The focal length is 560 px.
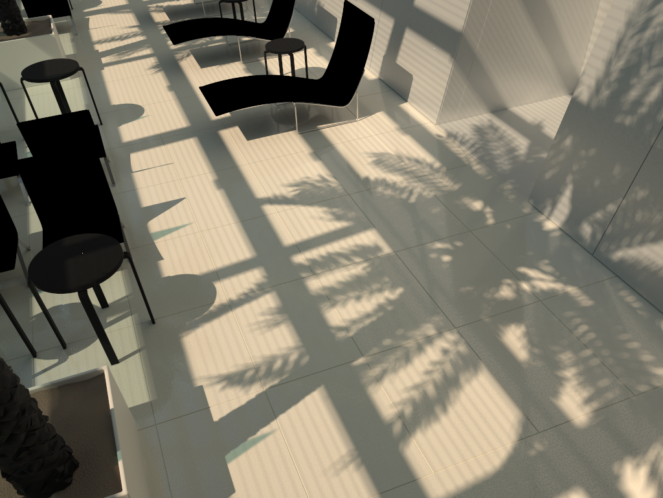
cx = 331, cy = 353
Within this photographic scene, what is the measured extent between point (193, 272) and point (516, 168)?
3765 millimetres

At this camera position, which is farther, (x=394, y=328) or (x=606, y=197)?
(x=606, y=197)

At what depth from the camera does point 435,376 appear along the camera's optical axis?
428 cm

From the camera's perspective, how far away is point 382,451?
3.85 meters

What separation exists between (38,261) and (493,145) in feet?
16.9

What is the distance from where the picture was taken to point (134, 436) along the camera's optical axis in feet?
12.5

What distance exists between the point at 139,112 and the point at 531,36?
17.0ft

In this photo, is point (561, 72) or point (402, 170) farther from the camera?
point (561, 72)

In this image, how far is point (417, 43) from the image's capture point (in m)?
7.24

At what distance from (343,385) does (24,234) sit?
3916mm

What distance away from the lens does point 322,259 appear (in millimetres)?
5335

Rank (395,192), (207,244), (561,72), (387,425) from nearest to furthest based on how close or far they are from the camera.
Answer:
(387,425) → (207,244) → (395,192) → (561,72)

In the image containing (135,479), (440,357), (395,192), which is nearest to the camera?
(135,479)

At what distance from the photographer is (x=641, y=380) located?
417 cm

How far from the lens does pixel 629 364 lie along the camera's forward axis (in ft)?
14.1

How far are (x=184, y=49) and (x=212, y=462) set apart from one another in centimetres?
821

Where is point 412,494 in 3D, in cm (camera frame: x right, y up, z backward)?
(52, -90, -361)

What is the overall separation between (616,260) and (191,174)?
181 inches

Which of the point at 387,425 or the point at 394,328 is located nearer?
the point at 387,425

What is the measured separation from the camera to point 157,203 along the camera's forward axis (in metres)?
6.15

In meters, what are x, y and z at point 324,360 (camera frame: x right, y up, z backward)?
(-0.06, -0.05, -4.44)

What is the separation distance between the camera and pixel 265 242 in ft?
18.3

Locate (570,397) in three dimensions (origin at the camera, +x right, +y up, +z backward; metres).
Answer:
(1.74, -0.31, -4.10)
